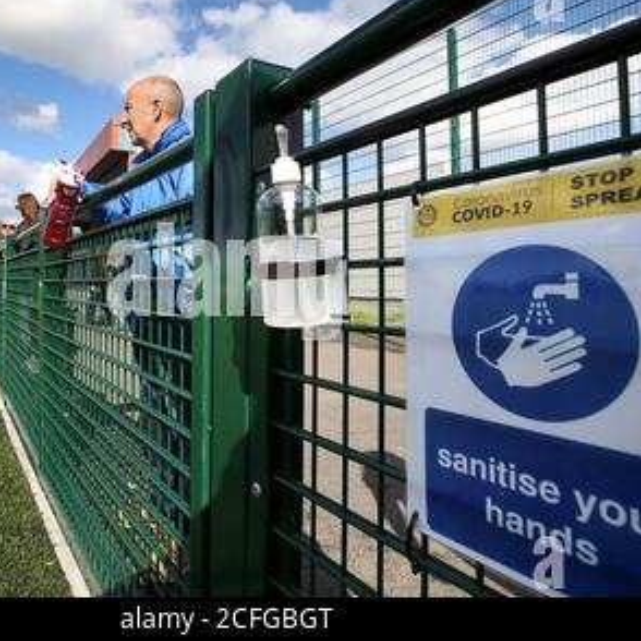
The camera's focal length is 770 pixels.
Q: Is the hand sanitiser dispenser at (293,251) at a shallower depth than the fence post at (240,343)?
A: Yes
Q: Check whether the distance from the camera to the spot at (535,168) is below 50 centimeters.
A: No
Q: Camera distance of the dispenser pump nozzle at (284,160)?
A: The camera is 90.6 centimeters from the dispenser pump nozzle at (284,160).
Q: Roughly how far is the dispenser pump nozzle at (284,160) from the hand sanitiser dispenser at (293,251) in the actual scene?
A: Somewhere around 10.9 centimeters.
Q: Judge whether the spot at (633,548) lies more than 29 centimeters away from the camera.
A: Yes
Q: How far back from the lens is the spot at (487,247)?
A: Maybe 76.7 centimeters.
